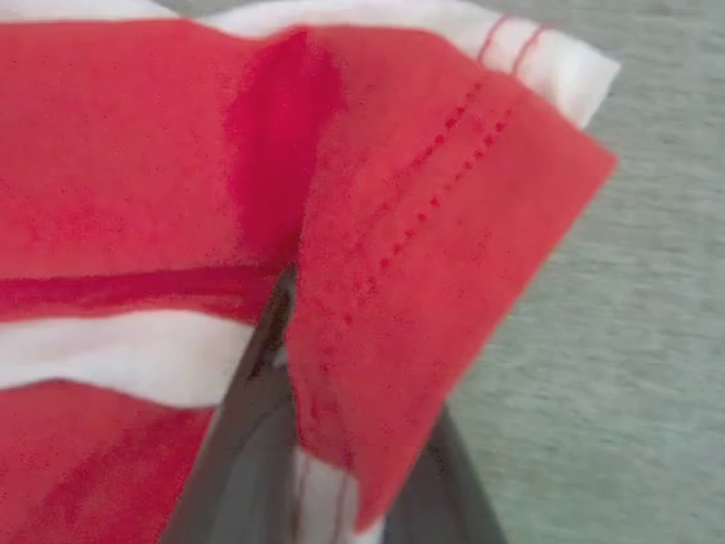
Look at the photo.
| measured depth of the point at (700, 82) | 10.0 centimeters. |
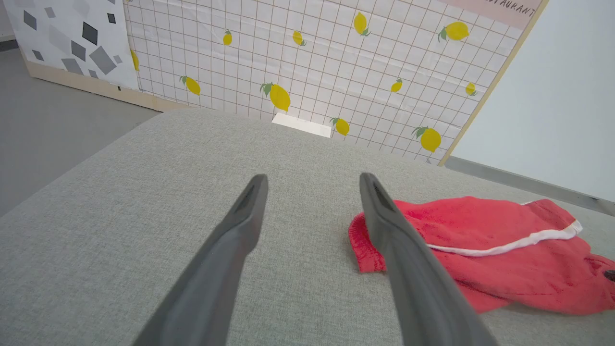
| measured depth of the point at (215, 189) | 24.2 centimeters. |
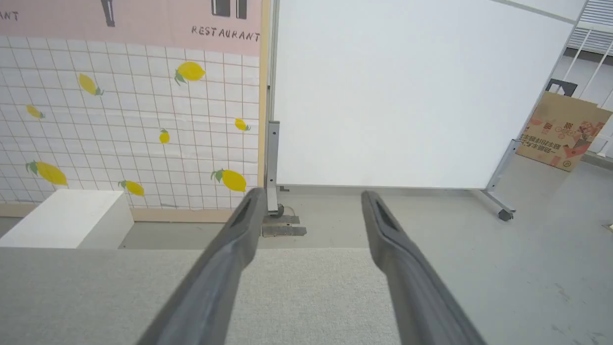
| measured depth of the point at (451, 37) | 73.3 centimeters. |
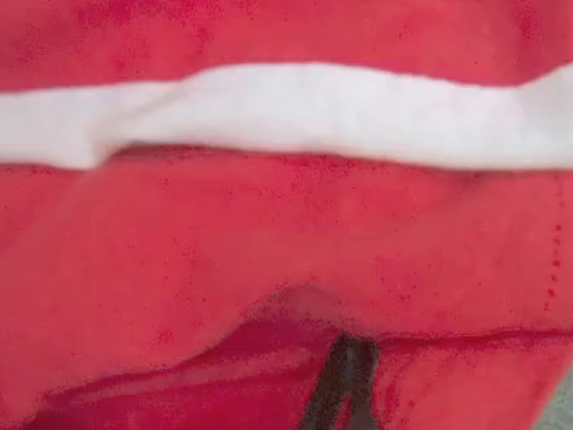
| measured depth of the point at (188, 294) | 9.6 centimeters. |
